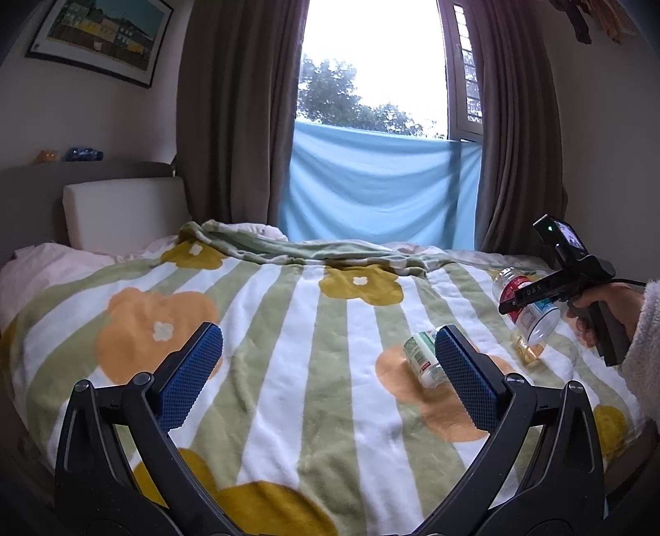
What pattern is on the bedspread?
It has green and white stripes with large orange and yellow flowers.
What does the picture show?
A bedroom with a covered bed in front of a curtained window, where a person on the right uses a hand-held gripper to hold a clear container while the camera's own gripper jaws reach over the bed.
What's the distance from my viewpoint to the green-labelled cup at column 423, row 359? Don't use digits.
thirty-eight centimetres
